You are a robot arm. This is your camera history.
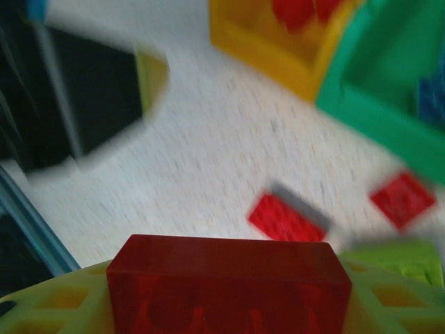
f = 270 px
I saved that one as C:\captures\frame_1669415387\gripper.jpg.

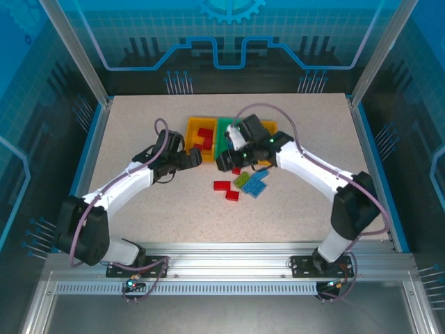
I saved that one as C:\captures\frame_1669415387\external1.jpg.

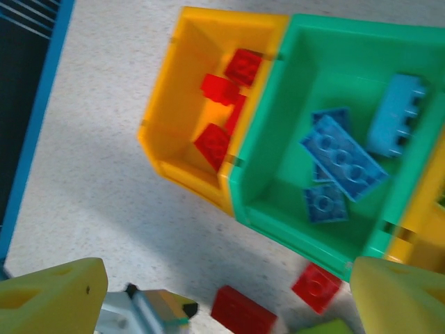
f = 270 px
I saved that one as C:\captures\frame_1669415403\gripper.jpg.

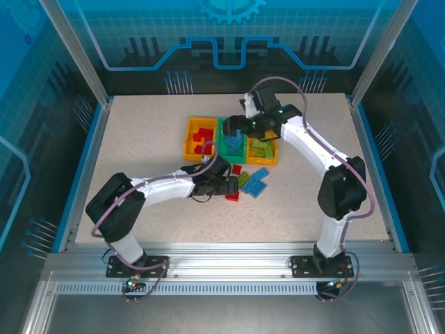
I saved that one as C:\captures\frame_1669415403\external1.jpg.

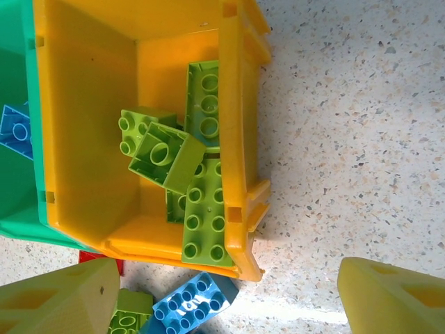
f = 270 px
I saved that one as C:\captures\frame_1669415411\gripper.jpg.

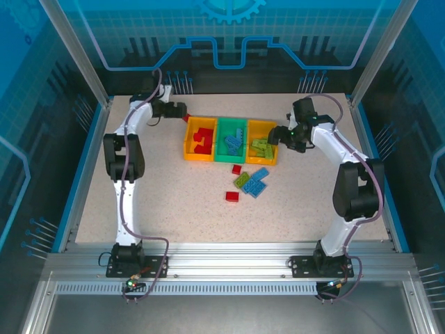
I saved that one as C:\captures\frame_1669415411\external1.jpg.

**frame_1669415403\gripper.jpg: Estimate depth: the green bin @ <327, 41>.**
8.3 inches

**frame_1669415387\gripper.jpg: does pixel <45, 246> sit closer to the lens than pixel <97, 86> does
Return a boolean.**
False

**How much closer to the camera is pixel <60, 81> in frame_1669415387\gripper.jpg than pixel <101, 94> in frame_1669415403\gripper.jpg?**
13.8 inches

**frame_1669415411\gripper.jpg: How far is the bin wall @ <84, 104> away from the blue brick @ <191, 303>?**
6.3 inches

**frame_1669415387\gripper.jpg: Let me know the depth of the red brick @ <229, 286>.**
2.5 inches

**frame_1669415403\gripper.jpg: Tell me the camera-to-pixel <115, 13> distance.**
18.0 inches

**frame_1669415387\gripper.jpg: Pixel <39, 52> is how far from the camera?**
3.9 inches

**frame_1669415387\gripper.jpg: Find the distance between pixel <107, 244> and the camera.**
13.2 inches

